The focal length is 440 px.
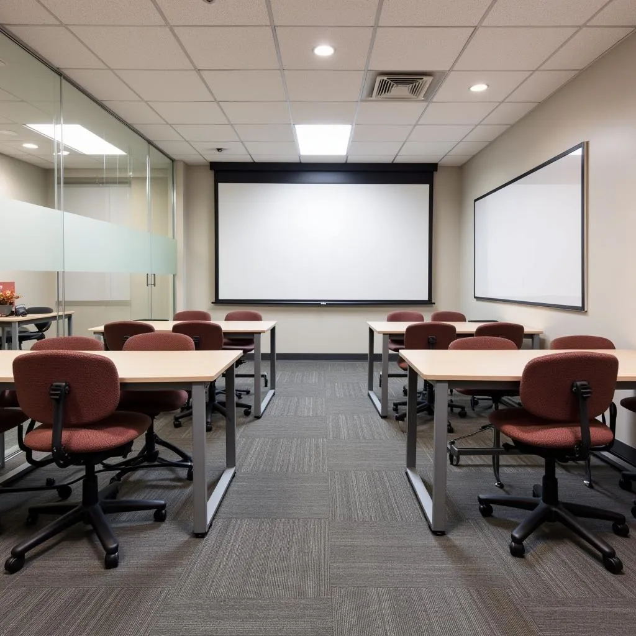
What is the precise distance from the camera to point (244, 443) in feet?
10.2

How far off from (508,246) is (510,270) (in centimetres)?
26

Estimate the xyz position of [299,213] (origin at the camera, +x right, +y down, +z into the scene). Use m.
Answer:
(-0.27, -1.47, 6.22)

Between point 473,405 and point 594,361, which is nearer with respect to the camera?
point 594,361

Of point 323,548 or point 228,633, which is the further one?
point 323,548

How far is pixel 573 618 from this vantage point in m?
1.47

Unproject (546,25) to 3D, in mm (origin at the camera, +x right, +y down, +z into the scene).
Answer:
(1452, -1853, 2789)

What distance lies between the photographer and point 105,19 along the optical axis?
275 centimetres

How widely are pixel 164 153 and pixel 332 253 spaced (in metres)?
2.57

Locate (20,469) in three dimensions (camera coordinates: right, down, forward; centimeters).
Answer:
(-177, 90, 262)

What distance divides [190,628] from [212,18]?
3154 millimetres

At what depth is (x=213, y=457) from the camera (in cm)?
285

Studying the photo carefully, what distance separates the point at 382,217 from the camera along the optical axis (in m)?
6.20

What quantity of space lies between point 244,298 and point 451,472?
170 inches

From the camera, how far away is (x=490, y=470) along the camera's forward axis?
2672mm

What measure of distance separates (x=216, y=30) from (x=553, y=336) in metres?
3.50

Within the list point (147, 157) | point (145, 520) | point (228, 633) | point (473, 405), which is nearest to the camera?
point (228, 633)

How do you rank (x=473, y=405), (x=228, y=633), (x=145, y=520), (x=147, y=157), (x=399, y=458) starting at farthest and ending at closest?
(x=147, y=157)
(x=473, y=405)
(x=399, y=458)
(x=145, y=520)
(x=228, y=633)

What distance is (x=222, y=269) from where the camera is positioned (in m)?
6.30

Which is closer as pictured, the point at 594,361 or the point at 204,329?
the point at 594,361

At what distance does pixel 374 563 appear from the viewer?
1.76 m

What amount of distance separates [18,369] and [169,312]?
4.41 metres

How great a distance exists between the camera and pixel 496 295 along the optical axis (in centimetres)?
502
